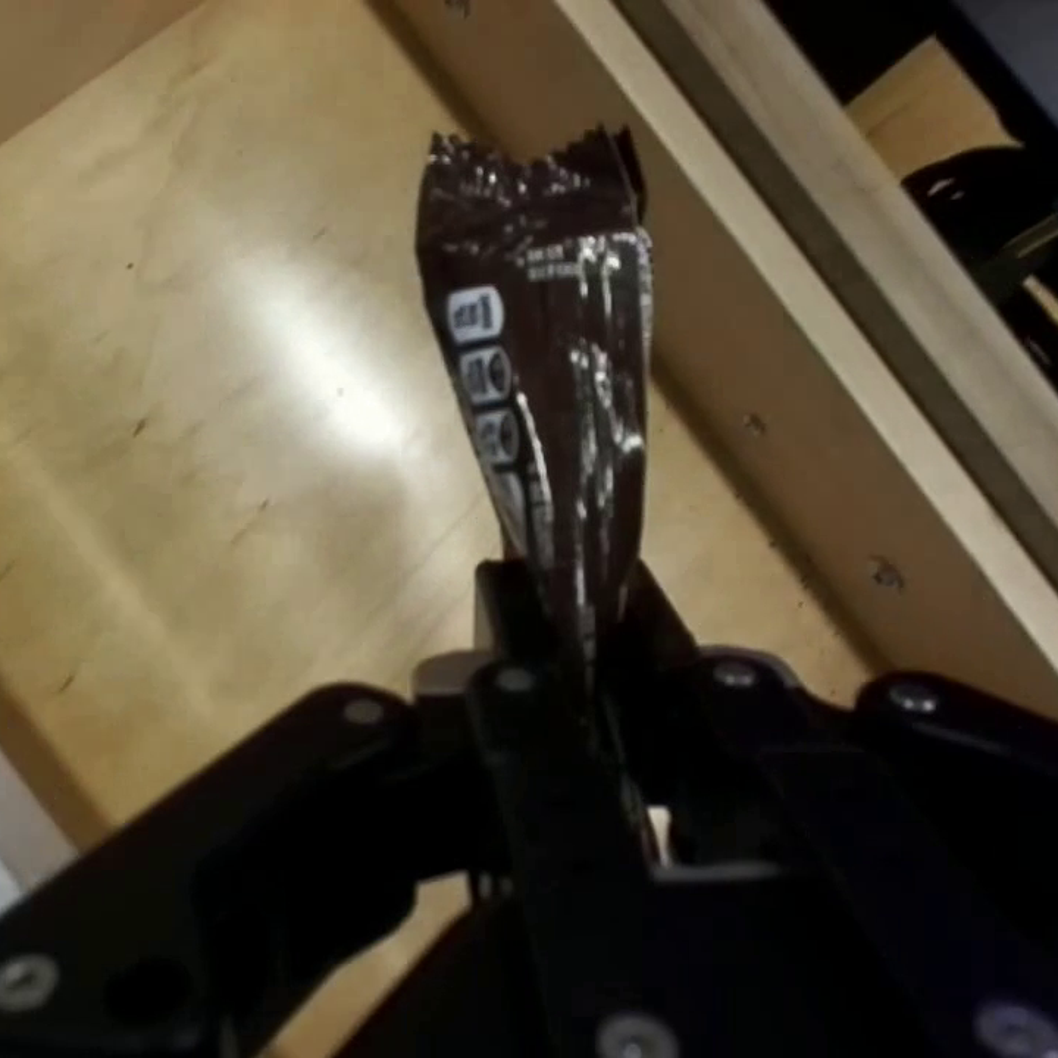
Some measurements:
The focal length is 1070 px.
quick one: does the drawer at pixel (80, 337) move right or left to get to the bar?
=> right
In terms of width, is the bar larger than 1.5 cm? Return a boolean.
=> true
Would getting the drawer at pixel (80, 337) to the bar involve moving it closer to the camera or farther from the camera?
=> closer
